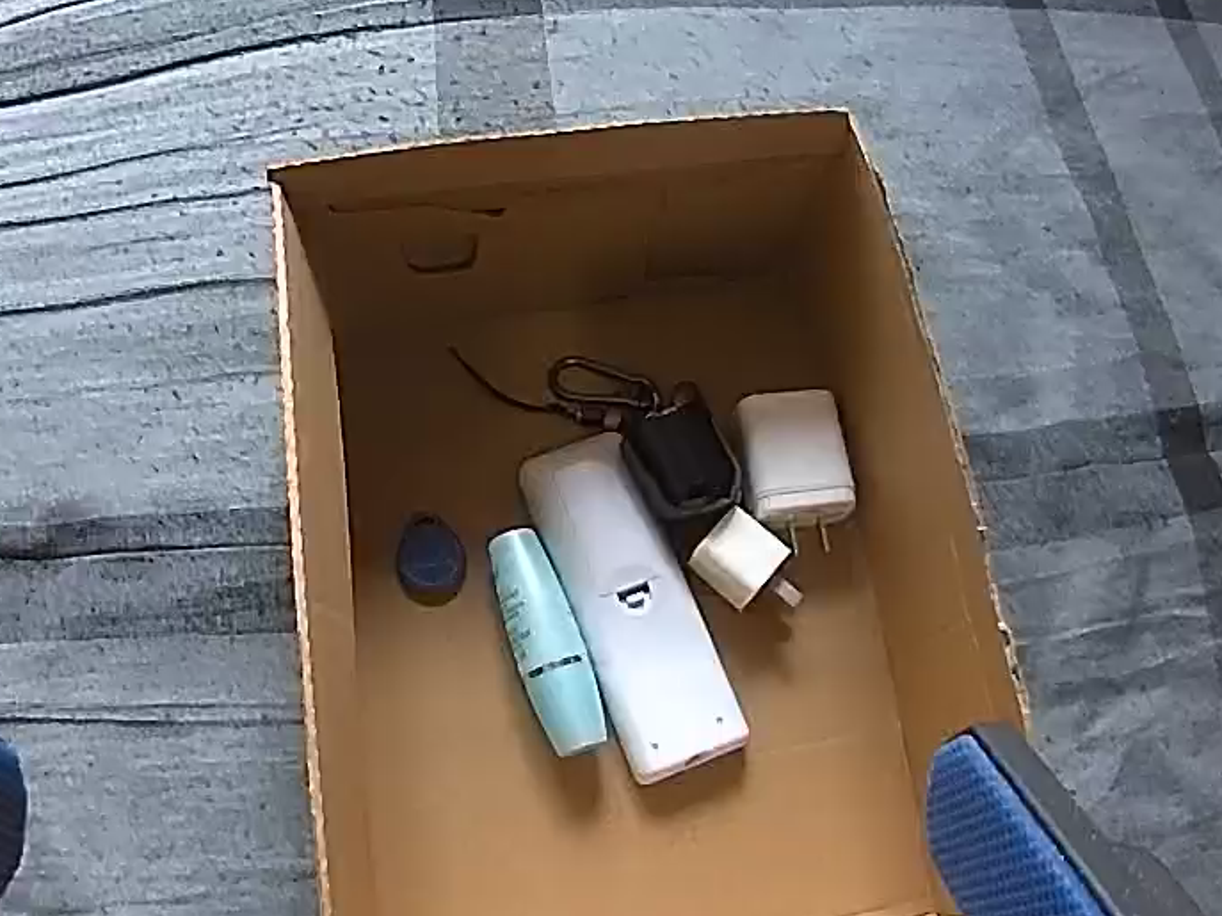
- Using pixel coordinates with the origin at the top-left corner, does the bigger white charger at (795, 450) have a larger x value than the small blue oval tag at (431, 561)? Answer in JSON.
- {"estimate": "yes"}
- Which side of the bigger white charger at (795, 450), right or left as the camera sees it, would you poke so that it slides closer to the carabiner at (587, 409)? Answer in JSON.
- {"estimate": "right"}
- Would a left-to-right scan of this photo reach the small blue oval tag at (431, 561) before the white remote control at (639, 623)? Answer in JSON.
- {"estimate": "yes"}
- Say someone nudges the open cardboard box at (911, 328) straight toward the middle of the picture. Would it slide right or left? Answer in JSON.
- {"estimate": "left"}
